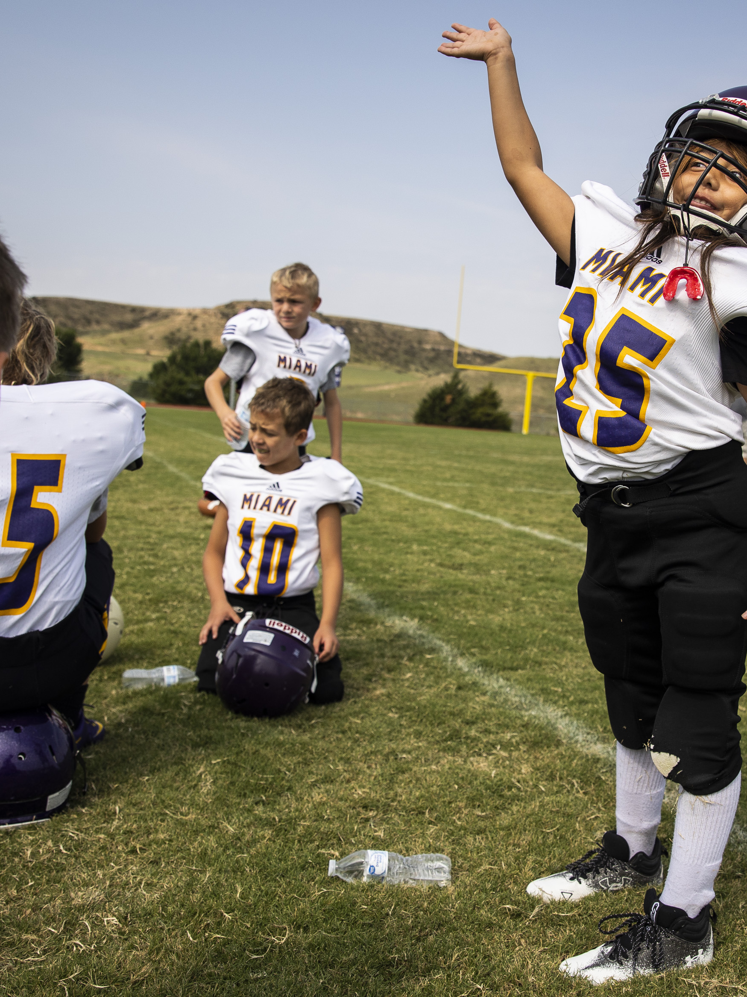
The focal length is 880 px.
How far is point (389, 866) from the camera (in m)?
2.400
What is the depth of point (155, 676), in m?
3.811
